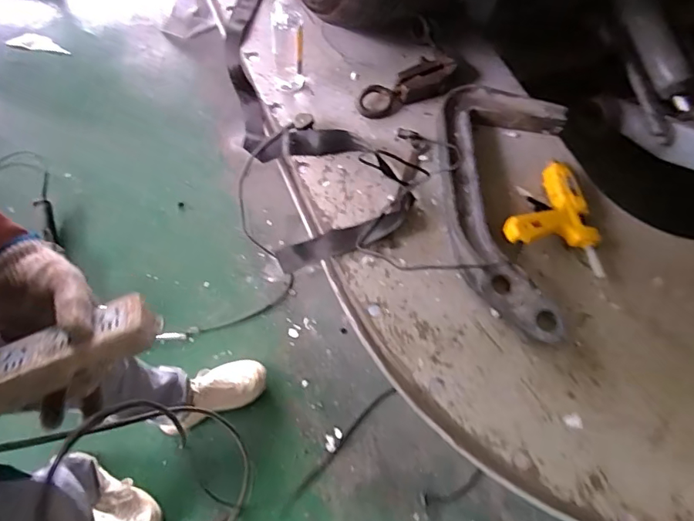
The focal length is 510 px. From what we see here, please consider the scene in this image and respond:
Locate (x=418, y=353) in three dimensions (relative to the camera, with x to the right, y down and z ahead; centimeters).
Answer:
(10.7, 14.2, 78.0)

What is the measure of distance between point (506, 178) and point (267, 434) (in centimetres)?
79.5

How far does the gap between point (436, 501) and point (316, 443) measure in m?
0.302

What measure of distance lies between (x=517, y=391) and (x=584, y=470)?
13.0cm

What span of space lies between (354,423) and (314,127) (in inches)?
28.34

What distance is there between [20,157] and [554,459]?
157.4cm

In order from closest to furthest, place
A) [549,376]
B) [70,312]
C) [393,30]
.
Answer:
1. [70,312]
2. [549,376]
3. [393,30]

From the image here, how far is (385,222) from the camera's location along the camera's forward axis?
2.873 ft

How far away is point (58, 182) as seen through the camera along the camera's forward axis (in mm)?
1437

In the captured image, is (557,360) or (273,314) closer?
(557,360)

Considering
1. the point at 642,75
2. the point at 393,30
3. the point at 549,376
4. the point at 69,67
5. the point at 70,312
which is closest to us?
the point at 70,312

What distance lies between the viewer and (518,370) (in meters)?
0.781

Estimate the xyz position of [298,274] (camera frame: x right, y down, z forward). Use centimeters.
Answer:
(-13.8, 3.8, 141.0)

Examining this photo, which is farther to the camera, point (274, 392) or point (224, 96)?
point (224, 96)

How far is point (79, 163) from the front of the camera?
1.479m

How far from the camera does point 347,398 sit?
4.170 ft

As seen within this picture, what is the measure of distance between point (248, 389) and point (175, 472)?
244mm

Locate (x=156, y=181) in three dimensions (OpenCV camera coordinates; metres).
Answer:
(-0.570, -0.236, 1.486)

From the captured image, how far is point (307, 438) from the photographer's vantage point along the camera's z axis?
4.011 feet

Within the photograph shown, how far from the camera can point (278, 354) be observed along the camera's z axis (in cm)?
130.4

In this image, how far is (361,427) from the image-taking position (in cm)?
124.4

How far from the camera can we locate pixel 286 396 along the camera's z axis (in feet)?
4.127

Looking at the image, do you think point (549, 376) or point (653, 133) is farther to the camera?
point (653, 133)
